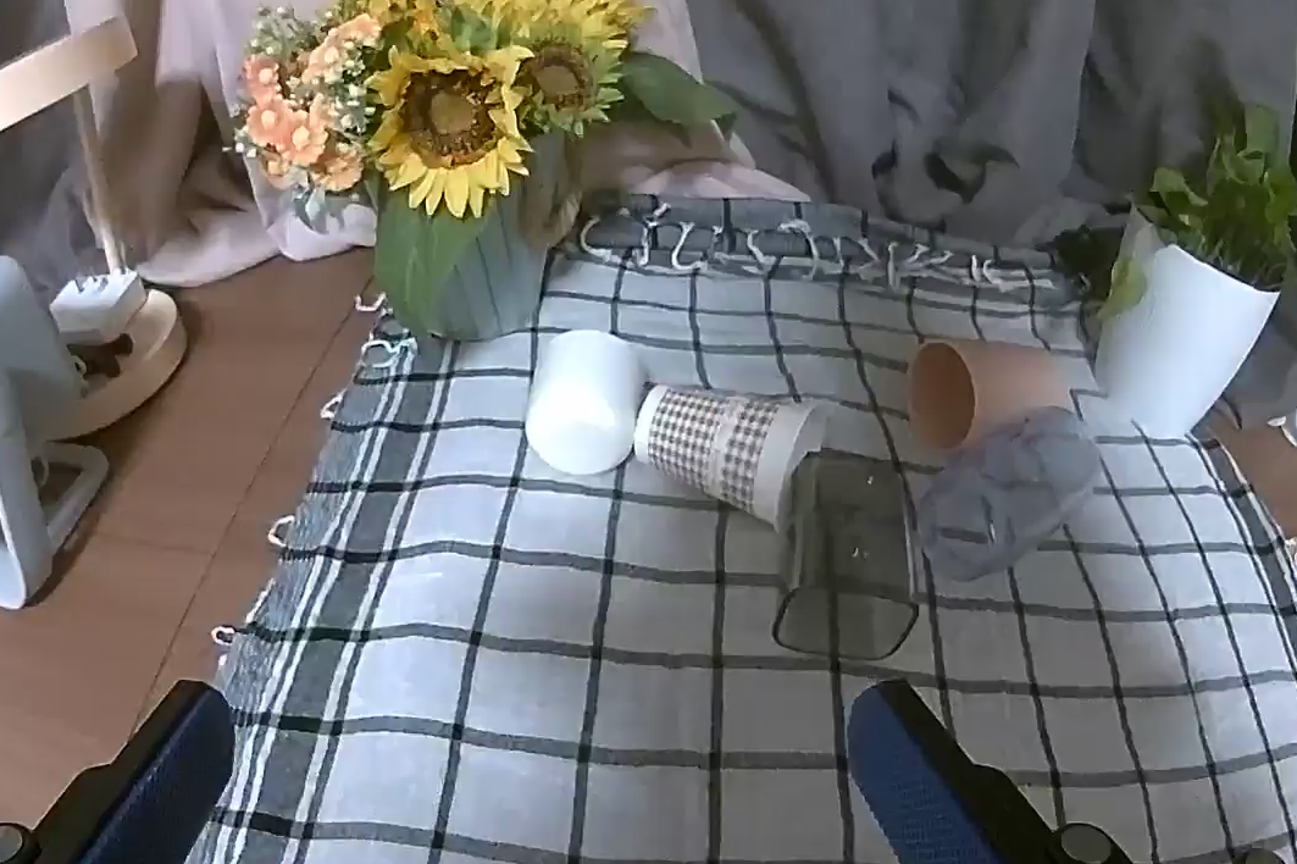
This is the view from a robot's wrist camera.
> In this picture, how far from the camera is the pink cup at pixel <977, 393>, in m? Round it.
0.39 meters
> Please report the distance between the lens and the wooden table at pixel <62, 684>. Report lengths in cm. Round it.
35 centimeters
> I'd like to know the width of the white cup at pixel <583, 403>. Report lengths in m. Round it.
0.06 meters
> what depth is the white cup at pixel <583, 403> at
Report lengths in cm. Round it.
41 centimeters
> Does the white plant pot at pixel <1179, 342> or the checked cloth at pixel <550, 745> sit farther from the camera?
the white plant pot
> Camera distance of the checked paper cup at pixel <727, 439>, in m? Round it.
0.38 meters
